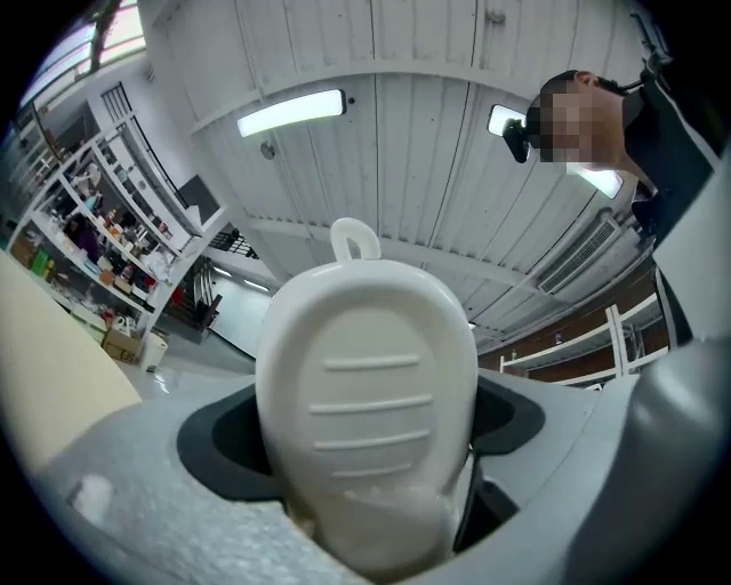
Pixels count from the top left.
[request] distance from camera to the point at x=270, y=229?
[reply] About 2.57 m
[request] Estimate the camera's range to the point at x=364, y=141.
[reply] About 1.26 m
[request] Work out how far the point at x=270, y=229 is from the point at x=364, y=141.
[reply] About 2.08 m
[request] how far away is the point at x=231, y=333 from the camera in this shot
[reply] About 4.05 m
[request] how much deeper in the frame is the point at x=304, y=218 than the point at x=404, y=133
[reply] About 1.24 m
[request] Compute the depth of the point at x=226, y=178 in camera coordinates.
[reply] About 1.97 m
